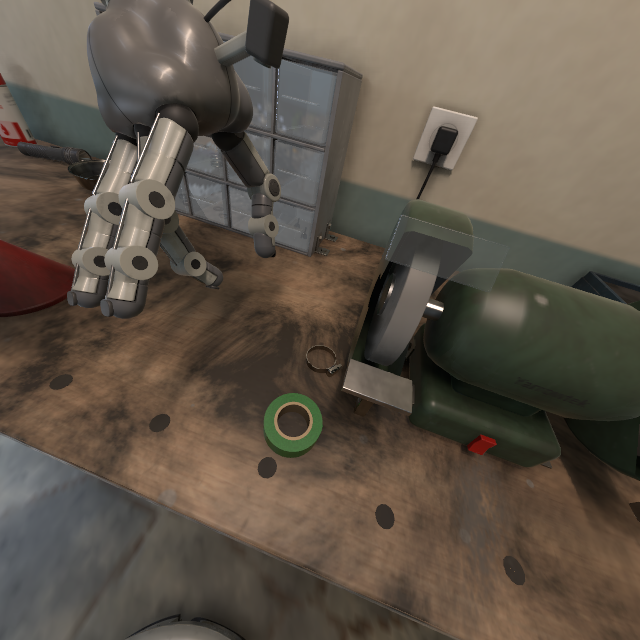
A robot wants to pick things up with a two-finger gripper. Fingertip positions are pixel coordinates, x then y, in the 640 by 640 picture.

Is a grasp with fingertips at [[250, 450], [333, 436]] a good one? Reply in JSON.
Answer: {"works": true}

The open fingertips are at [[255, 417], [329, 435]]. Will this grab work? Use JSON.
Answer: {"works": true}

